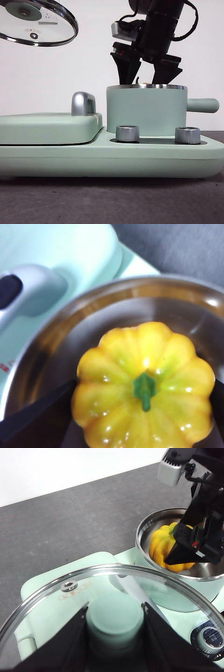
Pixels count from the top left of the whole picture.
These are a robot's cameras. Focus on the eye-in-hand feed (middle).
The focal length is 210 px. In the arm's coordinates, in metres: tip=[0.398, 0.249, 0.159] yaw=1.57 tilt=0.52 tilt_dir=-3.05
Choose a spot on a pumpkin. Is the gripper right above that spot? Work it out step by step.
Pumpkin: pixel (145, 385)
Going straight down, the gripper lands at: (143, 385)
Gap right in the image: about 0.002 m
Gap up in the image: about 0.003 m
Image right, in the arm's axes = (cos(yaw), sin(yaw)) = (cos(1.57), sin(1.57)) = (0.001, 1.000)
Image up, in the arm's axes = (-sin(yaw), cos(yaw)) = (-1.000, 0.001)
Move = gap right * image right + gap up * image up = 0.002 * (0.001, 1.000) + 0.003 * (-1.000, 0.001) = (-0.003, 0.002) m
New position = tip + move = (0.398, 0.249) + (-0.003, 0.002) = (0.395, 0.251) m
Length of the move = sqrt((-0.003)^2 + 0.002^2) = 0.004 m
Lined up (within 0.02 m)? 0.004 < 0.02, so yes
